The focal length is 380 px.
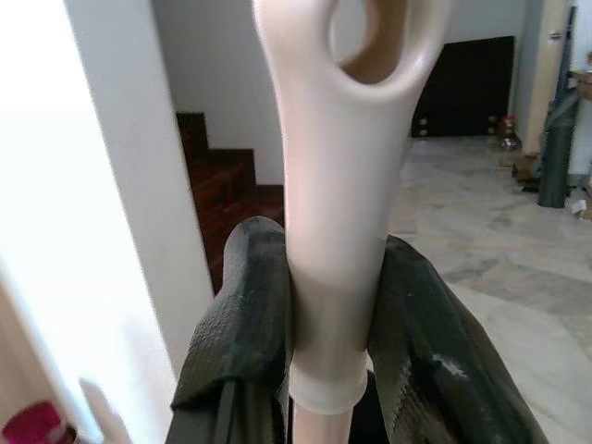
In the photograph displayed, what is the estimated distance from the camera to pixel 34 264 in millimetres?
760

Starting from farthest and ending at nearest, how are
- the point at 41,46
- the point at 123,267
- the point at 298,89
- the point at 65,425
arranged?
the point at 65,425, the point at 123,267, the point at 41,46, the point at 298,89

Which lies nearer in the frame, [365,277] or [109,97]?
[365,277]

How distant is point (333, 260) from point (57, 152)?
24.87 inches

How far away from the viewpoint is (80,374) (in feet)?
2.883

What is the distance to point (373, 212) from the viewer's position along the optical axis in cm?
6.6

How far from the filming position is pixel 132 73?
52.9 cm

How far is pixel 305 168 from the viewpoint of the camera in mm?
64

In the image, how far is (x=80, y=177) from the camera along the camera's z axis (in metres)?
0.574

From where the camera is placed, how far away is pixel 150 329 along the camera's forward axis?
0.675 metres

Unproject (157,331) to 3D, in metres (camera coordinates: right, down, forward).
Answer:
(-0.249, 0.201, 0.665)

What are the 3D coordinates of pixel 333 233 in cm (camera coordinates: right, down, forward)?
(0.6, 0.3, 6.8)

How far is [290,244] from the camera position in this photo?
0.246ft

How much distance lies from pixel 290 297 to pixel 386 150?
36 millimetres

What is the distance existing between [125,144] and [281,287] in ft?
1.761

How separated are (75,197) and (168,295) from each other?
0.218m

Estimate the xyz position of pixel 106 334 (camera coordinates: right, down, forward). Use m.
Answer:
(-0.385, 0.233, 0.753)

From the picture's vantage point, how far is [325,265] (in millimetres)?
73

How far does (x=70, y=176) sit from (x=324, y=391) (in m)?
0.615

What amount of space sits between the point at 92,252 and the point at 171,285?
0.484 feet

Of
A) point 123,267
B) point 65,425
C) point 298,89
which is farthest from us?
point 65,425

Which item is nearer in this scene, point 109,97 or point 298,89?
point 298,89

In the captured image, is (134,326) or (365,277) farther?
(134,326)
